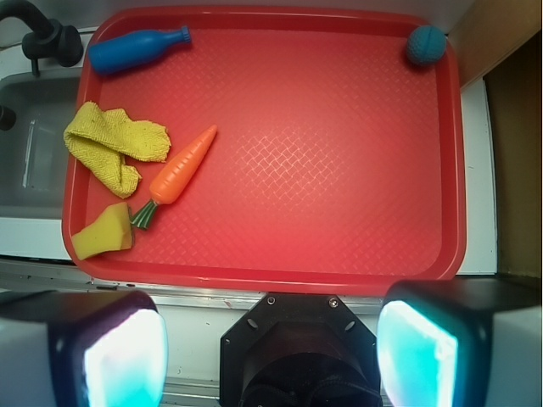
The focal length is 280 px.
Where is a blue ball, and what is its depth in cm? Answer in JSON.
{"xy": [427, 41], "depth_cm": 26.8}
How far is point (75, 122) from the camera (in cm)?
25.5
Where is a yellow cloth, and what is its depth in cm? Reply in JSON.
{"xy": [134, 137], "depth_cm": 28.4}
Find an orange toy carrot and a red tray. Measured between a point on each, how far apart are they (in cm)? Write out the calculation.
Orange toy carrot: at (166, 186), depth: about 27.5 cm
Red tray: at (327, 188), depth: about 28.8 cm
Offset across the image: about 16.1 cm
Depth offset = 28.8 - 27.5 = 1.3 cm
Straight-line distance = sqrt(offset across the image^2 + depth offset^2) = sqrt(16.1^2 + 1.3^2) = 16.2 cm
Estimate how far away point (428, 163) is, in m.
0.288
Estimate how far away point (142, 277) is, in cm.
27.3
